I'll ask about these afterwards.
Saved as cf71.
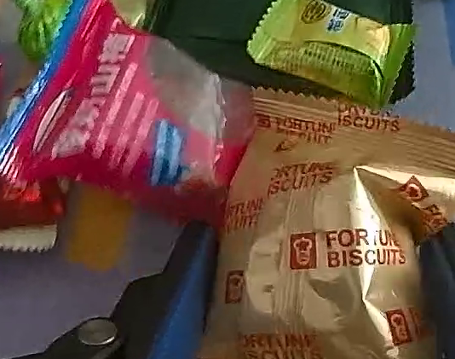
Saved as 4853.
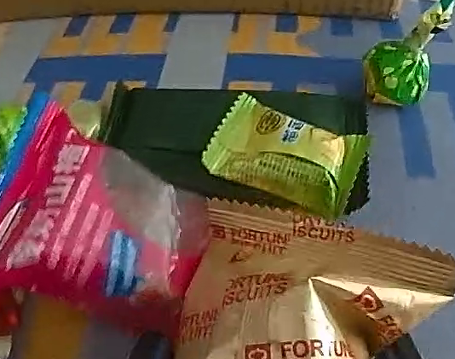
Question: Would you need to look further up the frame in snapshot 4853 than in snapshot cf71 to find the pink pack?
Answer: No.

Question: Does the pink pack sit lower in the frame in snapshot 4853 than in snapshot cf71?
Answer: Yes.

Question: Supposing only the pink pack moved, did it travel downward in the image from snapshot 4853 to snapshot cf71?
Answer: No.

